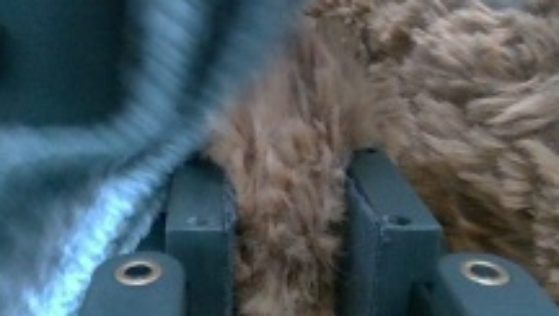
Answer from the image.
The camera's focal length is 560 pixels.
Prompt: What's the distance to the spot at pixel <260, 187> from the camera position? Use centimeters. Just the number.
Response: 8.6

Prompt: Estimate the true distance between the spot at pixel <182, 172> and the spot at pixel <234, 187>. Use centimeters. Just the number.
Response: 0.9

Prompt: Depth reading at the spot at pixel <327, 257>? Use centimeters. Just the number.
Response: 8.8

Prompt: Range to the spot at pixel <182, 172>? Use centimeters. Just the number.
Response: 8.8

